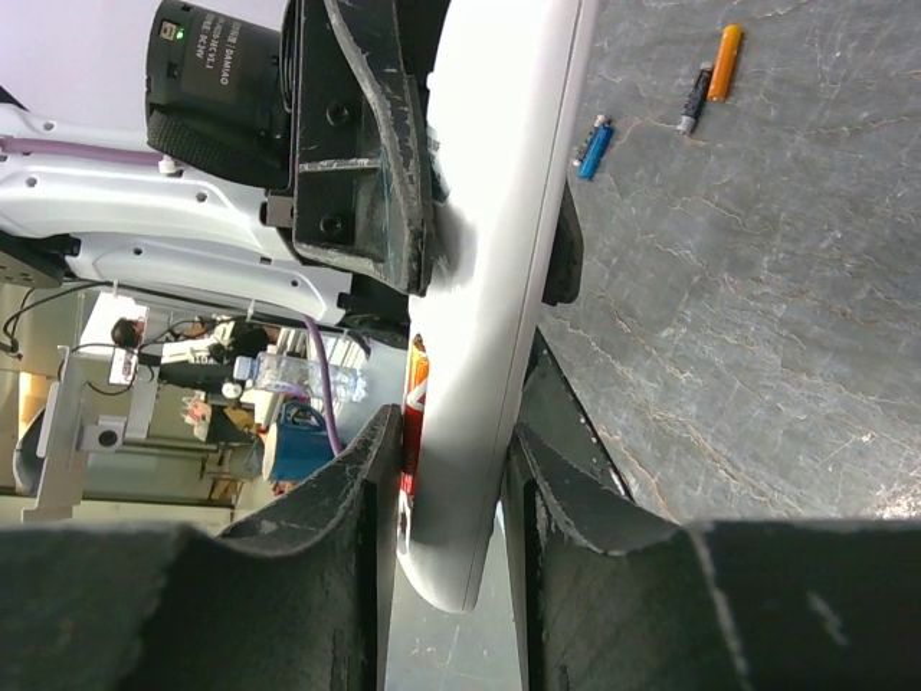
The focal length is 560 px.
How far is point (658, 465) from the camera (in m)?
0.331
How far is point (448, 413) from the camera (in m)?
0.112
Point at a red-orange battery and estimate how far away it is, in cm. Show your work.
Pixel: (418, 382)
Edge pixels: (405, 491), (421, 340)
Apparent size = √((421 − 405)² + (491 − 340)²) = 152 px
Actual size ≈ 3.5 cm
Depth = focal length × actual size / apparent size = 560 × 3.5 / 152 = 12.9 cm
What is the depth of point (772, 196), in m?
0.297
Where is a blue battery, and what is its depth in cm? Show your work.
Pixel: (602, 136)
Edge pixels: (584, 179), (608, 123)
Apparent size = √((608 − 584)² + (179 − 123)²) = 61 px
Actual size ≈ 4.4 cm
Depth = focal length × actual size / apparent size = 560 × 4.4 / 61 = 40.4 cm
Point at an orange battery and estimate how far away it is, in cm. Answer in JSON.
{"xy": [730, 42], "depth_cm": 33.2}
